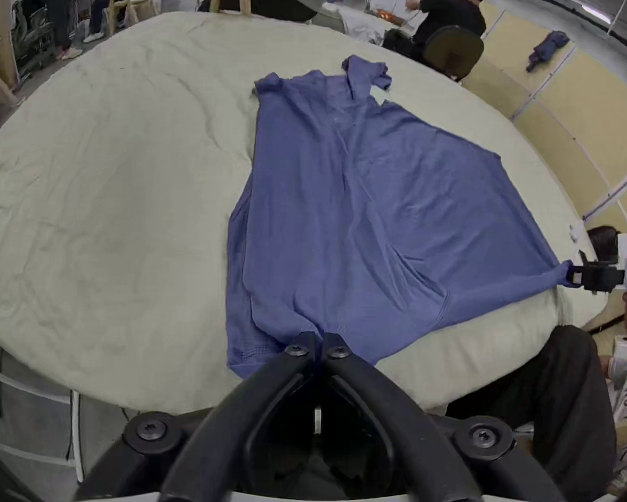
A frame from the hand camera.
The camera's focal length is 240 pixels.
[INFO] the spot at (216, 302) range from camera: 0.170 meters
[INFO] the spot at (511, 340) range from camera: 0.224 meters
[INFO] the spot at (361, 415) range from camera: 0.065 meters
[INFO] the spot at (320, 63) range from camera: 0.425 meters
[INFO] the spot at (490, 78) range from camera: 1.359 meters
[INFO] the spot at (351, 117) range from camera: 0.319 meters
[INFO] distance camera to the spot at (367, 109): 0.347 meters
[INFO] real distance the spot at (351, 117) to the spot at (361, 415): 0.361 meters
